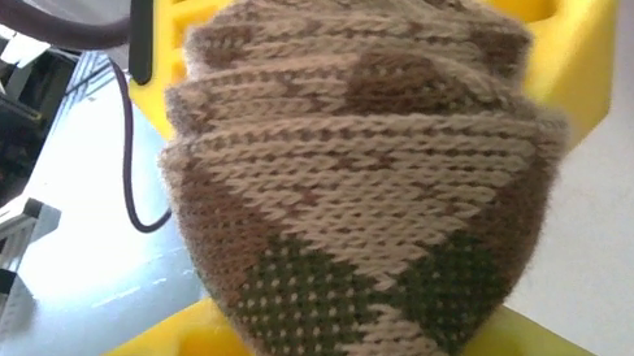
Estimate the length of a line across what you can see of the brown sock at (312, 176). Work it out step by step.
Physical size ≈ 5.0 cm
Edge pixels: (168, 100), (514, 283)
Size in pixels = √((514 - 168)² + (283 - 100)²) = 391 px
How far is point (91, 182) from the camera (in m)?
0.698
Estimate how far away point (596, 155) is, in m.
0.309
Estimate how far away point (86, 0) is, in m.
0.336
